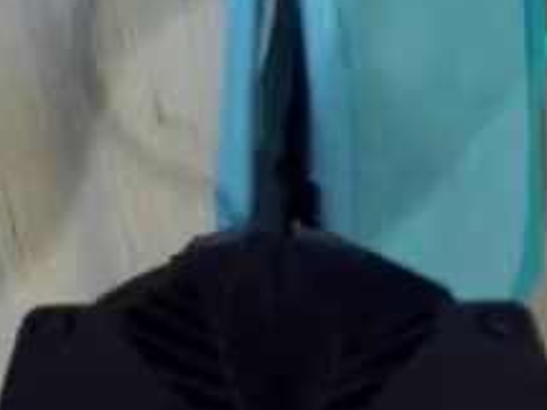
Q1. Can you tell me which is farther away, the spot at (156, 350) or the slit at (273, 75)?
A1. the slit at (273, 75)

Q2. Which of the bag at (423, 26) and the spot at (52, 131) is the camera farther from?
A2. the spot at (52, 131)

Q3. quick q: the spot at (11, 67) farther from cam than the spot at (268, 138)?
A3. yes

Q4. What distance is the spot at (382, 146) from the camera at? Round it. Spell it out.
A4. twenty-two centimetres

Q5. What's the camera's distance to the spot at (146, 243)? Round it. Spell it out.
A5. thirty-three centimetres

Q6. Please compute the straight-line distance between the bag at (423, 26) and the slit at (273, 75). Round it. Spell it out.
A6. three centimetres

